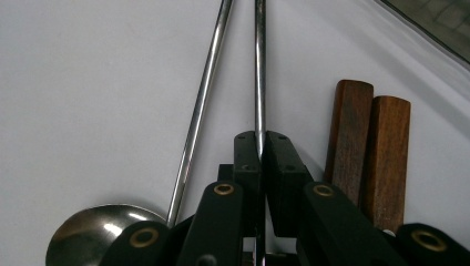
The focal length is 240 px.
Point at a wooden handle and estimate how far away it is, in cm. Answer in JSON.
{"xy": [384, 178], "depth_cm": 9.8}
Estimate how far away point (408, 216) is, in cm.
10.3
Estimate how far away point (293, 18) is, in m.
0.127
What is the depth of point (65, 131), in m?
0.114
